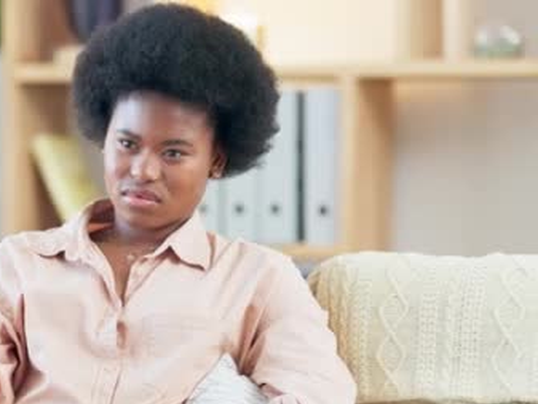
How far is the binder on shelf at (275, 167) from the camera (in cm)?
586.7
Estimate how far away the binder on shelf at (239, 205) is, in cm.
594.1
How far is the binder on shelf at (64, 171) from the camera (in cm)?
617.5
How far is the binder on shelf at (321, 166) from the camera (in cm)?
581.7
